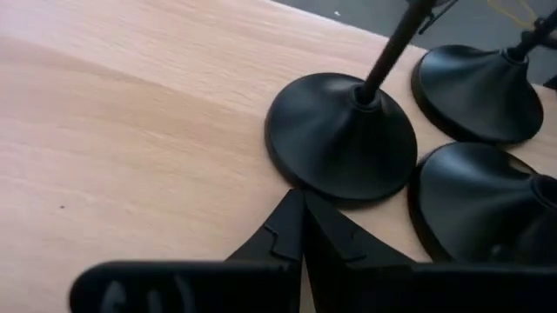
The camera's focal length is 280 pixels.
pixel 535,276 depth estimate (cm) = 3.4
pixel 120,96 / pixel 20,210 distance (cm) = 5.6
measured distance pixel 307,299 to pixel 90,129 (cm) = 10.6
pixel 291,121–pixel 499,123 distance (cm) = 10.5
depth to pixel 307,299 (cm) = 9.4
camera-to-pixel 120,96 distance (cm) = 12.3
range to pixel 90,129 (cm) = 11.3
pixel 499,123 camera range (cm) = 13.7
